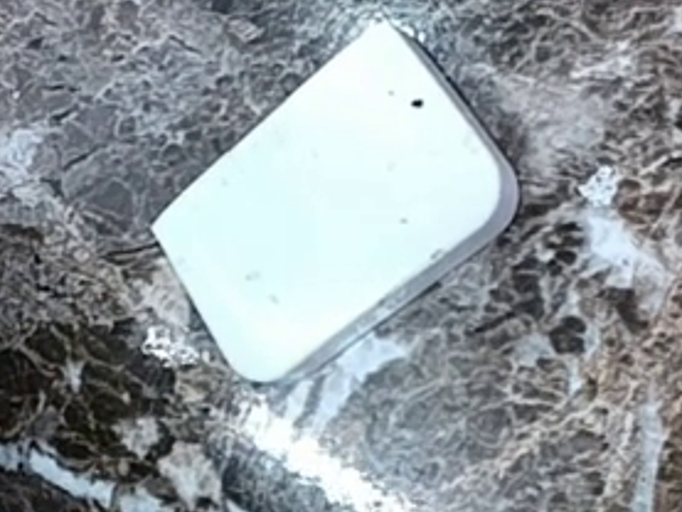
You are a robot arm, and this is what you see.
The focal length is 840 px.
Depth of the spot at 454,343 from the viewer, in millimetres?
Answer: roughly 130 millimetres
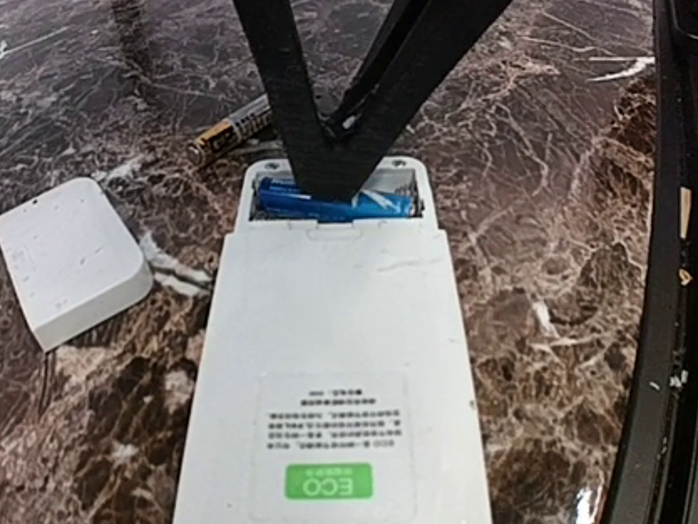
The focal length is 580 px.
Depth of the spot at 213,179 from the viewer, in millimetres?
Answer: roughly 181 millimetres
